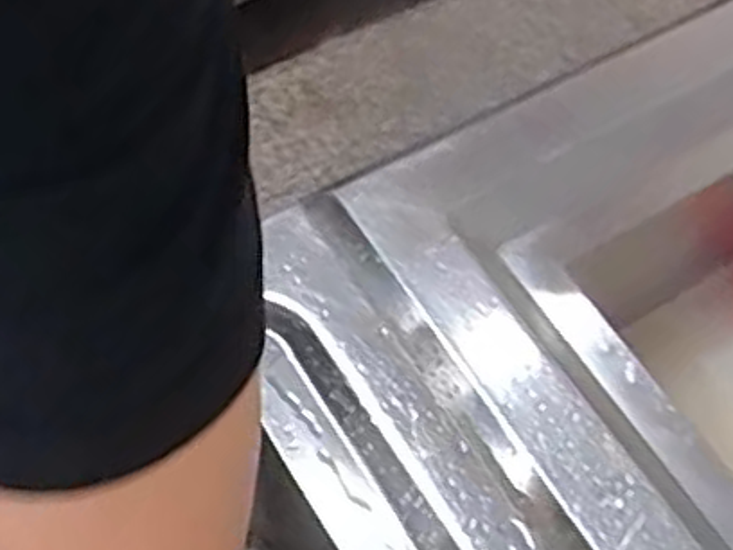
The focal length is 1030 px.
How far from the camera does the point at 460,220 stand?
0.540 m

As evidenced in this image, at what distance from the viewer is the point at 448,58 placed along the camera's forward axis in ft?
5.536

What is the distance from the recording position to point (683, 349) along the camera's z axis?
0.684 m

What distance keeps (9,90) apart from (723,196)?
627 mm

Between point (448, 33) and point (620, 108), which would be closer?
point (620, 108)

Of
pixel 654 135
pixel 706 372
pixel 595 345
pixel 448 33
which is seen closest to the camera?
pixel 595 345

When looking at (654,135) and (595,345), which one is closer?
(595,345)

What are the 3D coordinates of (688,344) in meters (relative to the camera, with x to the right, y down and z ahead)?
(0.215, 0.046, 0.685)

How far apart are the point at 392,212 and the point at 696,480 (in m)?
0.194

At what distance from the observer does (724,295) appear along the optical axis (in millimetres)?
712

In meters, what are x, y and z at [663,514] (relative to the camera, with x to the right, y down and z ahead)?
(0.129, 0.104, 0.444)

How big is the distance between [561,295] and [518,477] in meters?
0.111

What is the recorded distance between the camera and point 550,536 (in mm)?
441

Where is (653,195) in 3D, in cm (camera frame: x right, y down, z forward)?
(15.8, -4.4, 56.9)

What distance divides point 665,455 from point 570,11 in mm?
1343

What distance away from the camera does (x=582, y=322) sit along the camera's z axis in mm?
517

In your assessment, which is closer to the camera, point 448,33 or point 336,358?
point 336,358

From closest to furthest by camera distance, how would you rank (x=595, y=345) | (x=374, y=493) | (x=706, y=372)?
(x=374, y=493) → (x=595, y=345) → (x=706, y=372)

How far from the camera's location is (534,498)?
0.451m

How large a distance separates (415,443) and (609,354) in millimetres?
113

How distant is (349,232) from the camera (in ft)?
1.693

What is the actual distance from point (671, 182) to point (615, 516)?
0.709 ft

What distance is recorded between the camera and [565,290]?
528 mm
